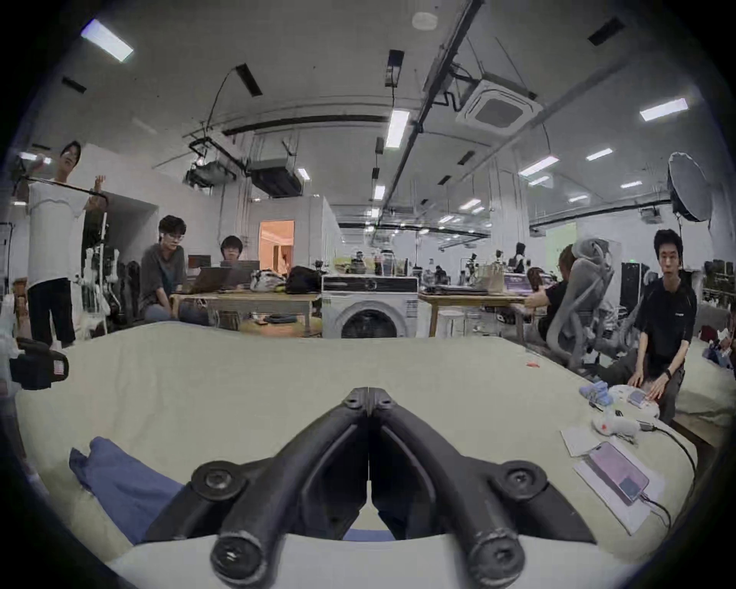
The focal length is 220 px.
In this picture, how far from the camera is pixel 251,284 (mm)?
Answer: Maybe 1309 millimeters.
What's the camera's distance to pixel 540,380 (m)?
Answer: 0.488 meters.
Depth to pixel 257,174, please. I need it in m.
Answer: About 4.299 meters from the camera.
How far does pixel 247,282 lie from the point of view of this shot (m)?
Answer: The depth is 1.445 meters.
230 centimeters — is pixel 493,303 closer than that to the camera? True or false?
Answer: True.
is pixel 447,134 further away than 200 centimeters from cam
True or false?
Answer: True.
